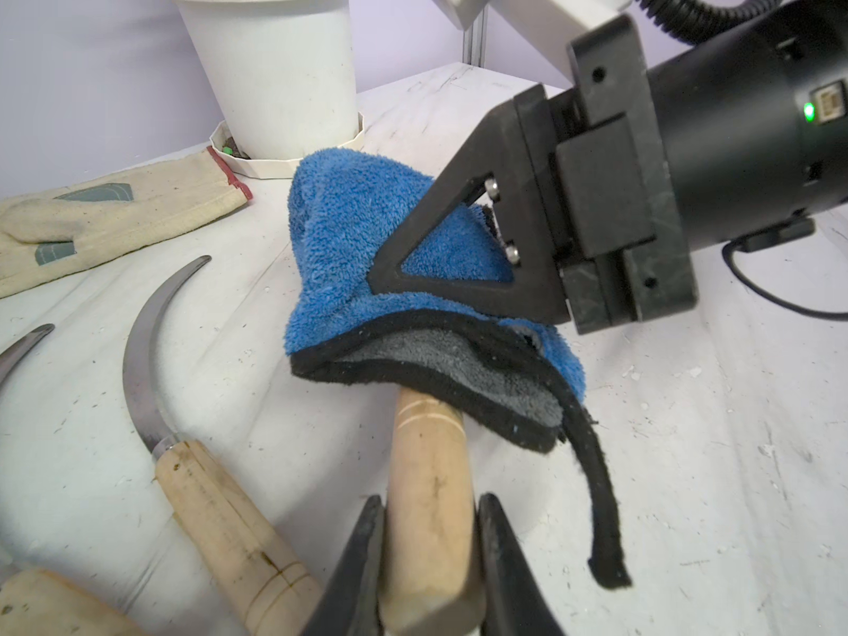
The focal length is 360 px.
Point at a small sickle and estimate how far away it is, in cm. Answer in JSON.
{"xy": [428, 457], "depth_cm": 9.1}
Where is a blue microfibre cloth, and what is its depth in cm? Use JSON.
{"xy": [354, 237], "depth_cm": 14.0}
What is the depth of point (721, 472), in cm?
17.2
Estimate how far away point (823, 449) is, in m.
0.18
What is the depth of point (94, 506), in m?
0.16
